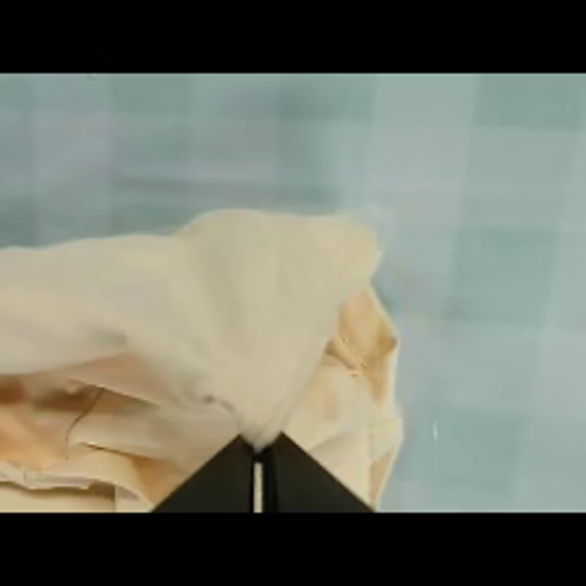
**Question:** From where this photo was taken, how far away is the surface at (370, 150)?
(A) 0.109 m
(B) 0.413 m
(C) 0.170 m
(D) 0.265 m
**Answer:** (D)

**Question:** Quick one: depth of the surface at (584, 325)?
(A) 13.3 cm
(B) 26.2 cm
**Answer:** (B)

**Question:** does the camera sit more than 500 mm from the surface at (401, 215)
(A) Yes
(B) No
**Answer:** (B)

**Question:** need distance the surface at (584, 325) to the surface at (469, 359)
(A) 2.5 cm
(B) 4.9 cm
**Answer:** (B)

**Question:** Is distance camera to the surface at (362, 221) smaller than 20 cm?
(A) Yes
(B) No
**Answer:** (B)

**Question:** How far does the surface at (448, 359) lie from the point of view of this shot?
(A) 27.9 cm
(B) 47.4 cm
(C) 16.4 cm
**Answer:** (A)

